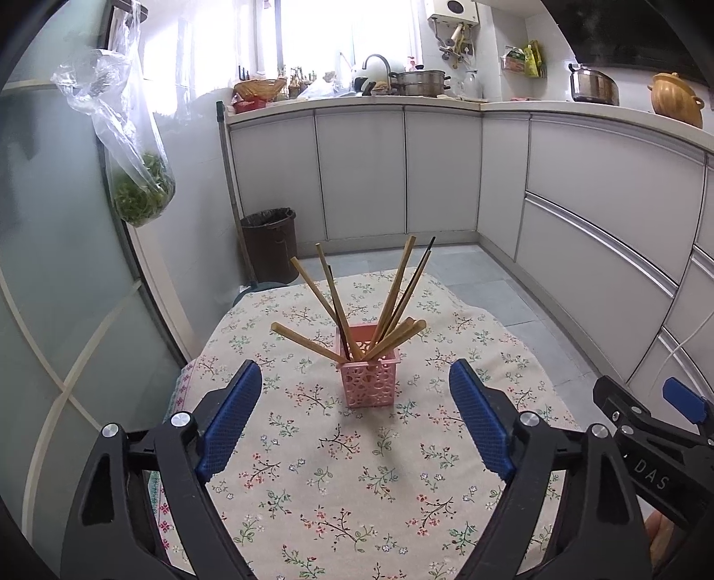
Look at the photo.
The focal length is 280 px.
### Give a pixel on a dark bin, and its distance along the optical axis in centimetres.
<271, 243>, 106.7 centimetres

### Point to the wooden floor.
not in this picture

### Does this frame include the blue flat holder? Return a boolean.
false

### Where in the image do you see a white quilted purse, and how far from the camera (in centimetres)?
can't see any white quilted purse

